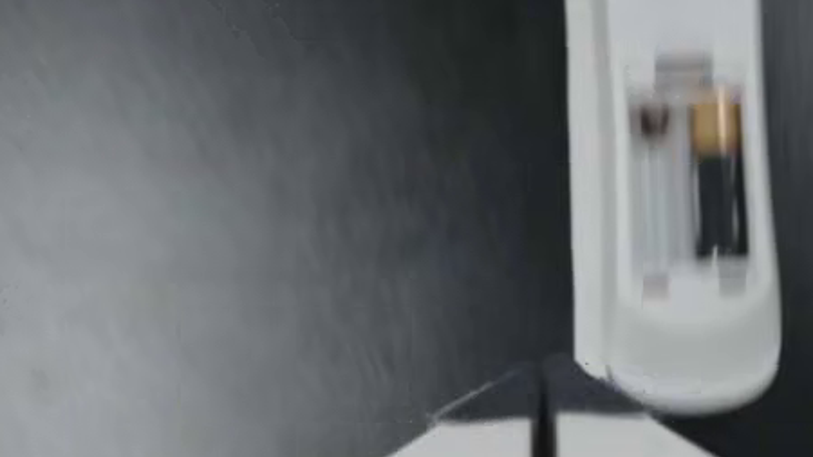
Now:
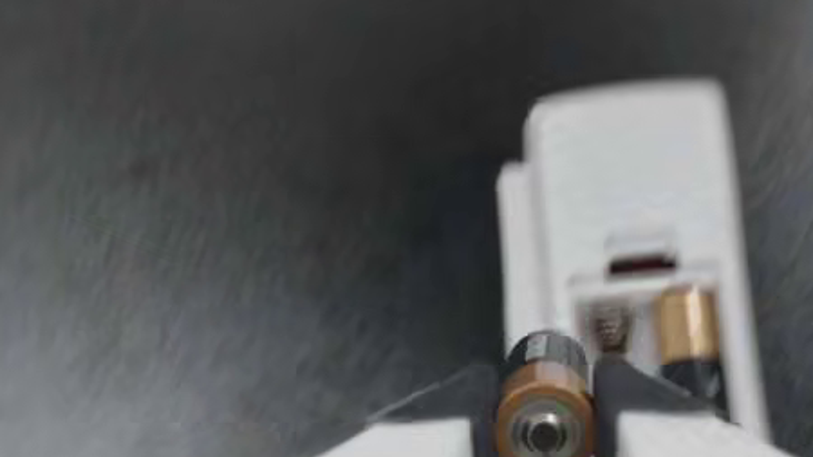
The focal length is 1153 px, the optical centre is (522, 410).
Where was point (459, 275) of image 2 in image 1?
[530, 64]
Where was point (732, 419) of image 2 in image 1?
[746, 194]
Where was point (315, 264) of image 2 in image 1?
[410, 50]
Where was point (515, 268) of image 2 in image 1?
[576, 60]
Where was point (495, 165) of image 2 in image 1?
out of view
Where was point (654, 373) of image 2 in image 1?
[687, 155]
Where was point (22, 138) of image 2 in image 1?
out of view
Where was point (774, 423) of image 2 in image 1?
[776, 197]
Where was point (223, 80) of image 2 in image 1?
out of view
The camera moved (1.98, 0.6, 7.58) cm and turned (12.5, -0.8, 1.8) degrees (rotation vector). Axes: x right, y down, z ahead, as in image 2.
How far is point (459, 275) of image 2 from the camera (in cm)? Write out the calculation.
In image 1: (530, 64)
Lens distortion: small
Corrected for the turn = (530, 64) rotated by (-12.5, 0.8, -1.8) degrees = (539, 325)
Disparity in x = 539 − 459 = 80 px
Pixels from centre = 539 − 522 = 17 px
Depth = (focal length × move right − pixels from centre × move ahead) ÷ disparity = (1153 × 1.98 − 17 × 7.58) ÷ 80 = (2282.94 − 128.86) ÷ 80 = 2154.08 ÷ 80 = 26.9 cm
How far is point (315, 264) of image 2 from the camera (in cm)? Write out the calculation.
In image 1: (410, 50)
Lens distortion: small
Corrected for the turn = (410, 50) rotated by (-12.5, 0.8, -1.8) degrees = (424, 316)
Disparity in x = 424 − 315 = 109 px
Pixels from centre = 424 − 522 = -98 px
Depth = (focal length × move right − pixels from centre × move ahead) ÷ disparity = (1153 × 1.98 − (-98) × 7.58) ÷ 109 = (2282.94 − (-742.84)) ÷ 109 = 3025.78 ÷ 109 = 27.8 cm
